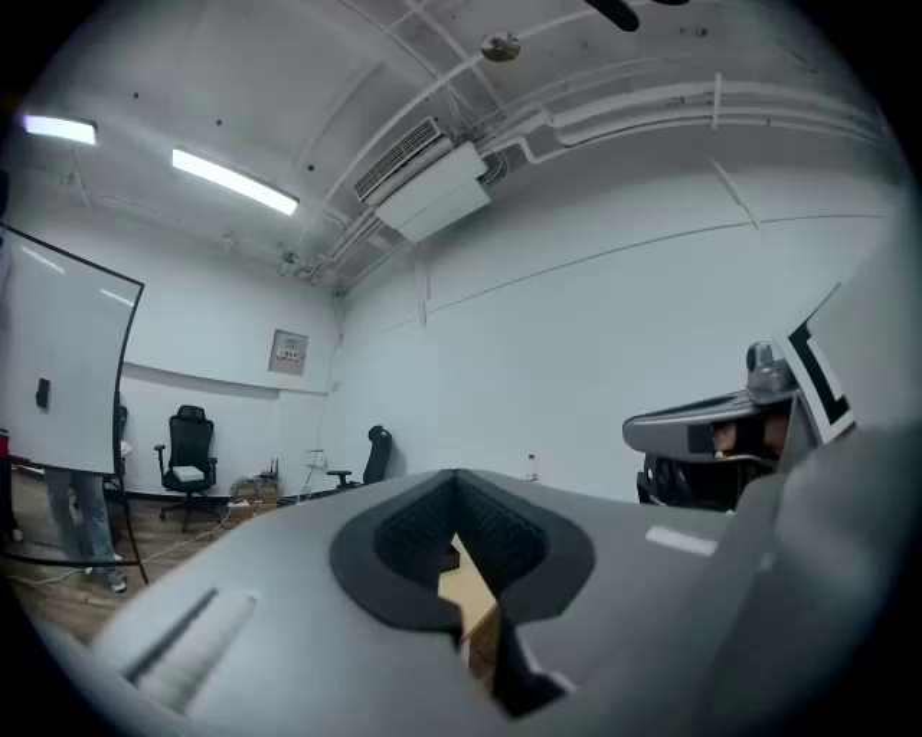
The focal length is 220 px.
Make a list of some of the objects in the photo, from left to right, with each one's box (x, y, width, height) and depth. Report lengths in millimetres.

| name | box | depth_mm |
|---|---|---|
| grey electrical panel | [269, 330, 39, 46] | 2580 |
| black office chair | [327, 425, 66, 66] | 1921 |
| white air conditioner | [356, 118, 134, 124] | 1458 |

